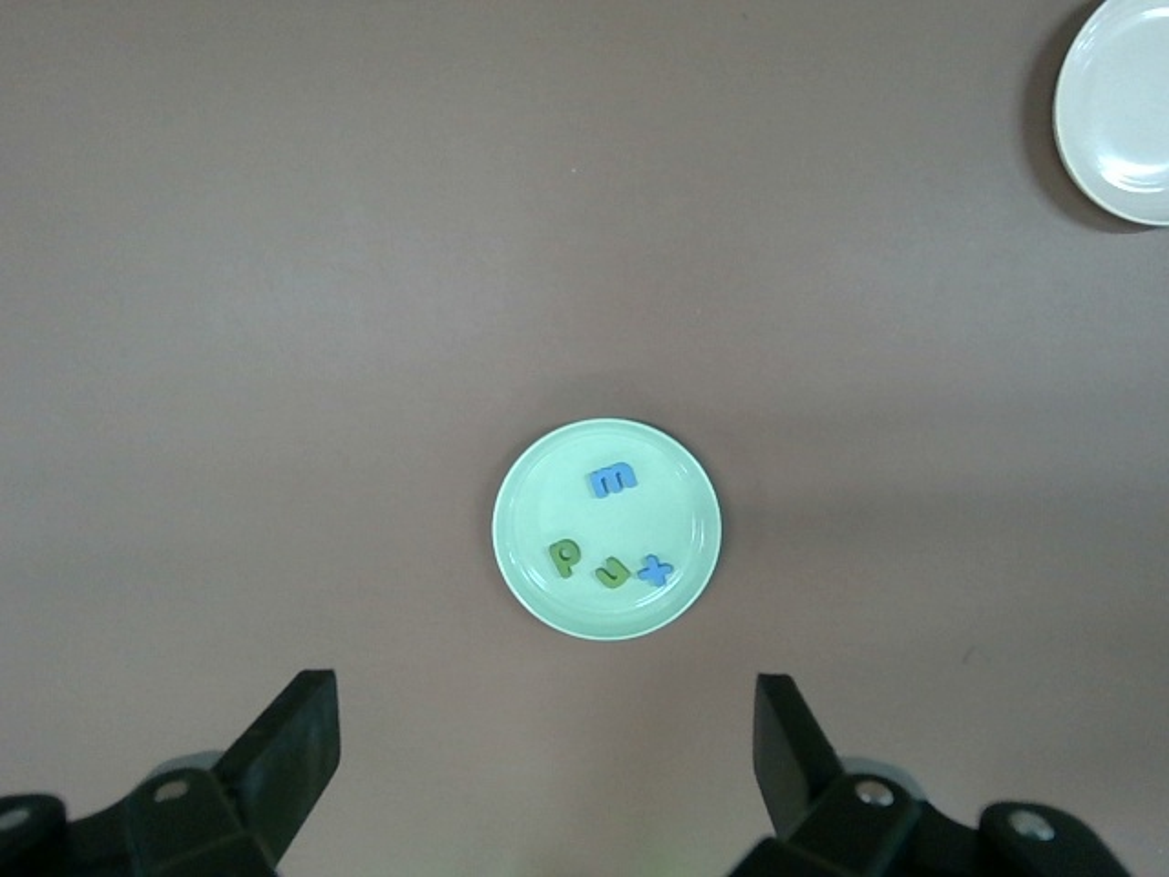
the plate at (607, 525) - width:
199 mm
